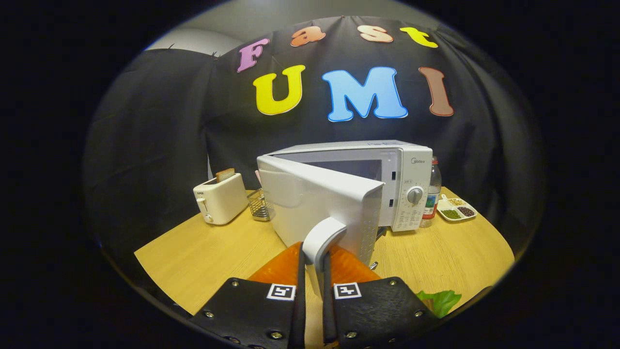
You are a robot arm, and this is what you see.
1. Report the depth value at the bottle at x=432, y=194.
(a) 559mm
(b) 320mm
(c) 975mm
(d) 183mm
b
2. Depth-wise, which is further back, the white toaster at x=220, y=198 or the wooden table at x=203, y=257?
(a) the white toaster
(b) the wooden table
a
3. i need the depth for the spot at pixel x=306, y=70
(a) 594mm
(b) 1192mm
(c) 296mm
a
4. camera to the spot at pixel x=225, y=223 distance pls
(a) 486mm
(b) 1009mm
a
5. Depth check: is the spot at pixel x=188, y=241 in front of the spot at pixel x=400, y=101 from the camera's point of view?
(a) No
(b) Yes
b
